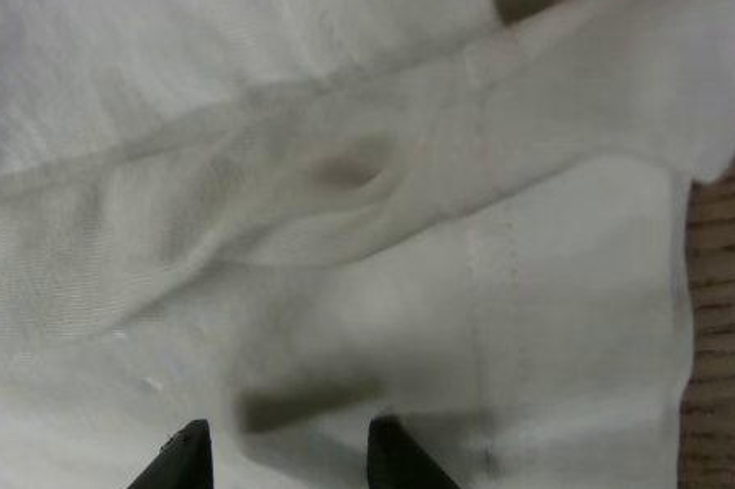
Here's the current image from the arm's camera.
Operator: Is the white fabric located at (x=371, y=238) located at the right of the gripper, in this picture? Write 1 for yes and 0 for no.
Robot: 1
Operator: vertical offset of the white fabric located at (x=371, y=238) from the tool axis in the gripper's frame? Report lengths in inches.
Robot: 1.5 inches up.
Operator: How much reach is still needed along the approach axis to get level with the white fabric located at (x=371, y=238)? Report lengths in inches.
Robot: Roughly 0.2 inches.
